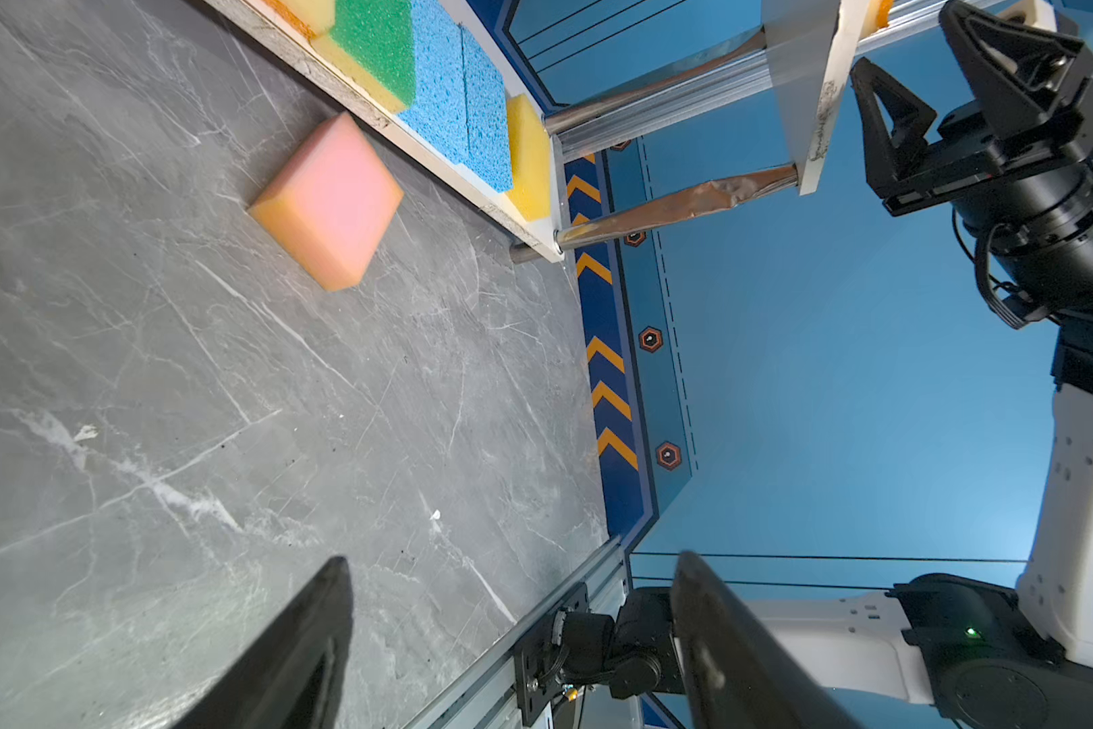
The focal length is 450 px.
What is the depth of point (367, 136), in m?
0.385
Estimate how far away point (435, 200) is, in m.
0.462
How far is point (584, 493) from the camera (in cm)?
69.9
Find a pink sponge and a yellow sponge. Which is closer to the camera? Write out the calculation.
Pink sponge: at (326, 208), depth ≈ 29.0 cm
Yellow sponge: at (528, 138), depth ≈ 47.4 cm
Compare the depths: 29.0 < 47.4
Answer: pink sponge
